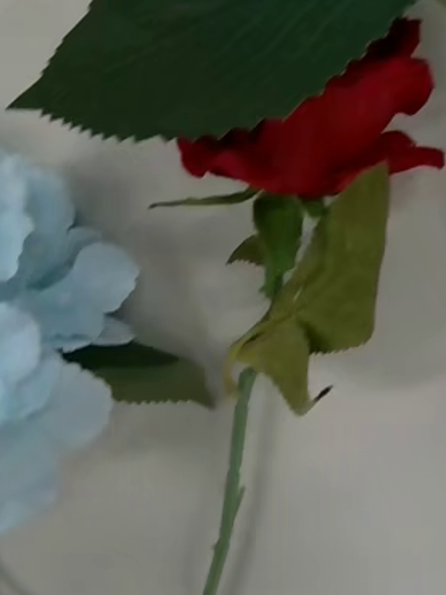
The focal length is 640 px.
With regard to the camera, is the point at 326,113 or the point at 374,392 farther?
the point at 374,392

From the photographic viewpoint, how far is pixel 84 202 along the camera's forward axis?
0.255 m

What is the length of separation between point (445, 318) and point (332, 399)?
2.10 inches

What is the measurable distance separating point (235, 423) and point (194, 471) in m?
0.033

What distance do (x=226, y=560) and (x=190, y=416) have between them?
0.068 meters

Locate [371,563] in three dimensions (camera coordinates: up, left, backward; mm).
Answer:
(-106, -60, -268)

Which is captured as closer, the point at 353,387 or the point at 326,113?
the point at 326,113

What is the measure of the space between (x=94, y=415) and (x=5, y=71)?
14.0 cm

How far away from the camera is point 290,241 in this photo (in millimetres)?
212

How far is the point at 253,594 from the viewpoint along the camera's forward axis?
290 millimetres

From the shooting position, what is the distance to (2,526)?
0.220 meters

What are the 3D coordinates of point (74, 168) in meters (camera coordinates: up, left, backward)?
(0.052, 0.060, -0.252)

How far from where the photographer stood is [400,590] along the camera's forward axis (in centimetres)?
26.8

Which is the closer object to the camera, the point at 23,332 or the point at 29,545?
the point at 23,332

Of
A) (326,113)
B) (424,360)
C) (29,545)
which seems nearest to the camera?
(326,113)

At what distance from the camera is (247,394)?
0.259 m

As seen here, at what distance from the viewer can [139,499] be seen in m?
0.294

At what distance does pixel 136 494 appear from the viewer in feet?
0.963

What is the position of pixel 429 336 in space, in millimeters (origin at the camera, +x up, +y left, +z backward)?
(-13, -74, -231)

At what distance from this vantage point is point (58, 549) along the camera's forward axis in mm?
318

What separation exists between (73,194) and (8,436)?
0.096 meters

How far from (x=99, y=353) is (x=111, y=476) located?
0.075 metres

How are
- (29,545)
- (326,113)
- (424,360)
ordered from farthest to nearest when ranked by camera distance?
(29,545) > (424,360) > (326,113)
